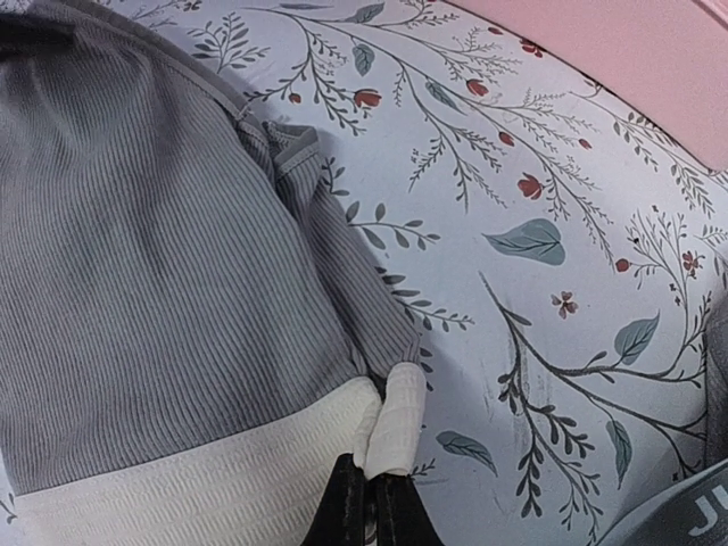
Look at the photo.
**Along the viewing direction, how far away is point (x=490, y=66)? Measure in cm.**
16.8 centimeters.

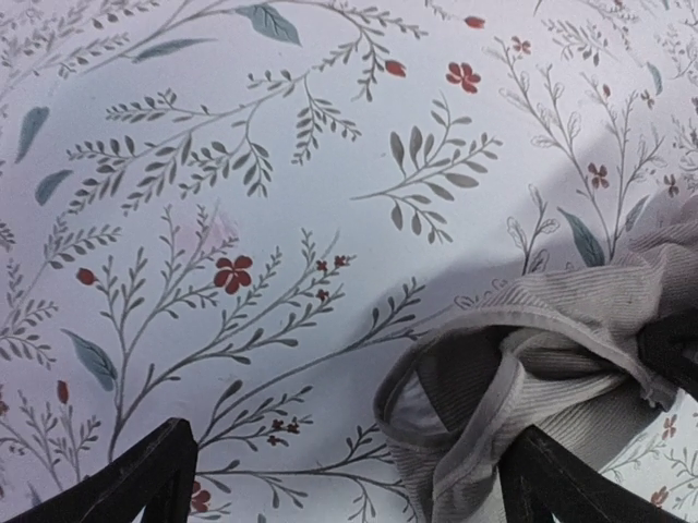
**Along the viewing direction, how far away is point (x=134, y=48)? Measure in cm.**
13.9 centimeters.

